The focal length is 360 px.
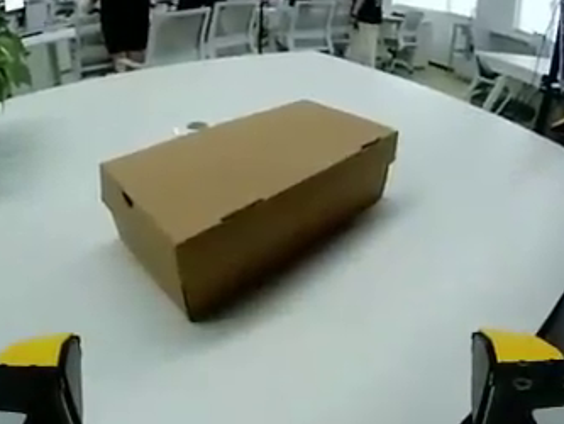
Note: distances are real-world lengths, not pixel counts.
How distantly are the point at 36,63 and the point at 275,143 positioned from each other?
121.79 inches

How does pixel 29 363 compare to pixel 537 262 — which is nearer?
pixel 29 363

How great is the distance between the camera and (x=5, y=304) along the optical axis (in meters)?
0.27

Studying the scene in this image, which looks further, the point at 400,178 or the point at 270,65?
the point at 270,65

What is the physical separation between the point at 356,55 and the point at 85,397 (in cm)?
405.3

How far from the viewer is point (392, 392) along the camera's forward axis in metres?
0.23

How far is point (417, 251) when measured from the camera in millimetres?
366

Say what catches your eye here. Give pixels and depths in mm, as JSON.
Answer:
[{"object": "white table", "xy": [402, 284], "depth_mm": 328}]

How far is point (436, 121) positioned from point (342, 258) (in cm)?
49.9

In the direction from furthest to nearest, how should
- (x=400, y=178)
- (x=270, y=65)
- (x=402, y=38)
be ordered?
(x=402, y=38)
(x=270, y=65)
(x=400, y=178)

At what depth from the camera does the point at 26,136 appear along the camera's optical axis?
1.953 ft

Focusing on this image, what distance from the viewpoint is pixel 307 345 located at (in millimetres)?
273

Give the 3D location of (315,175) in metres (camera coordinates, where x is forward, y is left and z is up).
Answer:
(0.314, -0.030, 0.032)

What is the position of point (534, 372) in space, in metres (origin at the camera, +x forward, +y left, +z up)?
(0.074, -0.070, -0.046)

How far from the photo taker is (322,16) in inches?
122.15

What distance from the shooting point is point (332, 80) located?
3.065 ft

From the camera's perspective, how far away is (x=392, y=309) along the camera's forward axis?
303 mm

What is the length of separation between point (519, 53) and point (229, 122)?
15.459 ft
